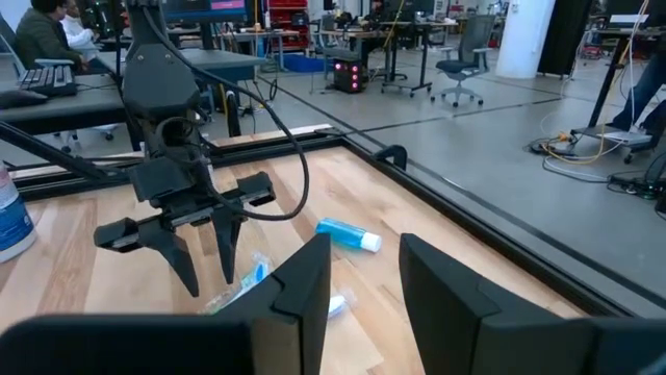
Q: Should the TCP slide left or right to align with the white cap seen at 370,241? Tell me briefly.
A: Right, judging by the image.
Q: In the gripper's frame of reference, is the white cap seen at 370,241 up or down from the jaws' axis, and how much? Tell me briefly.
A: The gripper should go 16.7 centimetres down.
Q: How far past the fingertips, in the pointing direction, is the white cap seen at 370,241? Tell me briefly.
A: The white cap seen at 370,241: 30.2 centimetres.
